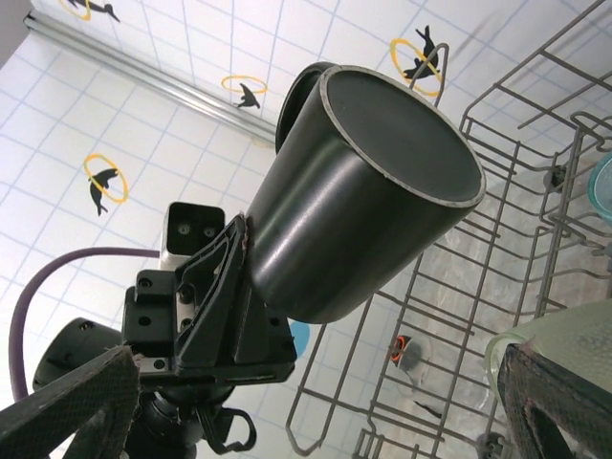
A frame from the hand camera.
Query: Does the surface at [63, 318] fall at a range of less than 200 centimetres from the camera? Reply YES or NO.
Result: YES.
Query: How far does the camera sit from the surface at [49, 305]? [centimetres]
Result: 66.9 centimetres.
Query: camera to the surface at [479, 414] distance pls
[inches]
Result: 17.5 inches.
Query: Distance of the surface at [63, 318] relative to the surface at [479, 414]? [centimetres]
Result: 69.0 centimetres.
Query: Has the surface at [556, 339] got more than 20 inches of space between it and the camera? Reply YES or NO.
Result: NO.
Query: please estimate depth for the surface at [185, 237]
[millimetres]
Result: 265 millimetres.
